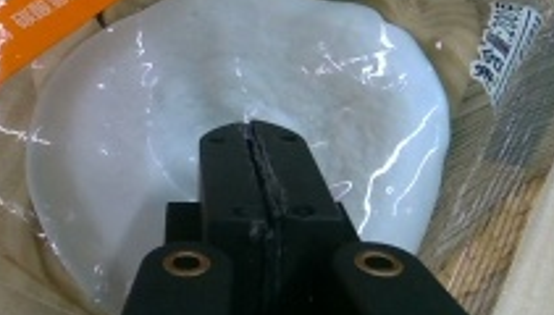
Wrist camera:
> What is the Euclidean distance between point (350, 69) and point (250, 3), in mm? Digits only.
30
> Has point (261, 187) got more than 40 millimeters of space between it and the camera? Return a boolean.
True
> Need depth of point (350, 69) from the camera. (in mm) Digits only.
127
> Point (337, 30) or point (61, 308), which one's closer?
point (61, 308)
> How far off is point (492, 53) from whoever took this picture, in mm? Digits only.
139
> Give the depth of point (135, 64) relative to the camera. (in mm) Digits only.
125
